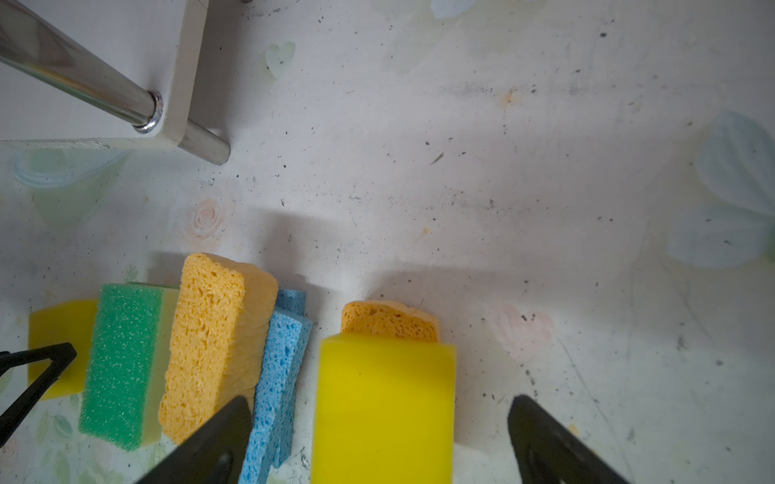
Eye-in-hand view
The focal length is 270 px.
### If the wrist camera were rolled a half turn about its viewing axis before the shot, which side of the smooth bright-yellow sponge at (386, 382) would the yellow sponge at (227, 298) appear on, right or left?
Right

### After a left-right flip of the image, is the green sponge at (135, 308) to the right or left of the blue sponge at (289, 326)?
Right

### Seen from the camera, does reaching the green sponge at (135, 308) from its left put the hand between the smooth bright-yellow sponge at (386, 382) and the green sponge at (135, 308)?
No

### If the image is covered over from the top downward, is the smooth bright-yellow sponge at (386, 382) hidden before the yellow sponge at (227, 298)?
No

